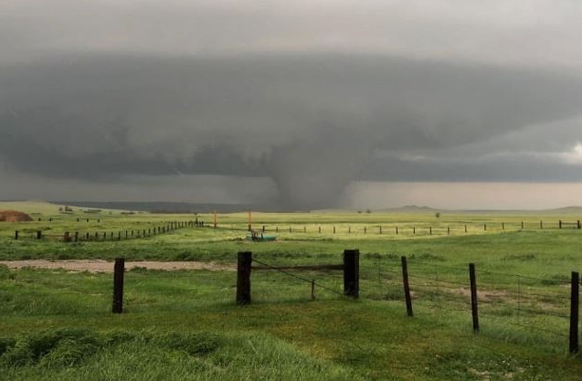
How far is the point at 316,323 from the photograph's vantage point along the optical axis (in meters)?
13.2

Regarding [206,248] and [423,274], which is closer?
[423,274]

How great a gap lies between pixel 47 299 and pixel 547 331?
1347 cm

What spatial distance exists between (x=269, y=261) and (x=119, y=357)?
27279mm

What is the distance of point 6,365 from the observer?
8802mm

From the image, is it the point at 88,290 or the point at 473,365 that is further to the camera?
the point at 88,290

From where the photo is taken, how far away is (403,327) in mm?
12908

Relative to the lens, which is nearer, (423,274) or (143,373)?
(143,373)

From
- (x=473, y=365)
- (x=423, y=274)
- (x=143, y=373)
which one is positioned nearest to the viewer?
(x=143, y=373)

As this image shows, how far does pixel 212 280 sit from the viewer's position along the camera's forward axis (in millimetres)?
25794

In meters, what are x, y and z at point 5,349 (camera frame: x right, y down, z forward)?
(-4.78, 2.67, 9.53)

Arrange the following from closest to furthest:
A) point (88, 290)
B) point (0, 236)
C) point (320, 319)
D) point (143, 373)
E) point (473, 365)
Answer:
point (143, 373)
point (473, 365)
point (320, 319)
point (88, 290)
point (0, 236)

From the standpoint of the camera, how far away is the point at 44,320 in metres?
13.5

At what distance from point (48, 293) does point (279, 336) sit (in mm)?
10165

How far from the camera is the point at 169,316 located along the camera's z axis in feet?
45.5

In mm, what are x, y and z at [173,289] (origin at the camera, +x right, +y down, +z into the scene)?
(-4600, 3846, 22184)

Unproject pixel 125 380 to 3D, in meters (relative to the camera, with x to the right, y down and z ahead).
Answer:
(-2.35, 2.70, 8.12)

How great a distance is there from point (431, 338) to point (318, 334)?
2.34 m

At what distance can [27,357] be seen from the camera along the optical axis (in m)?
9.12

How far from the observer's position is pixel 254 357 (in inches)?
374

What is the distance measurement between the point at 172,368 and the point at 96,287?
15.0m

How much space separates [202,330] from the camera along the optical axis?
1208cm

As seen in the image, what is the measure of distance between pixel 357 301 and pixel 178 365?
27.9 ft
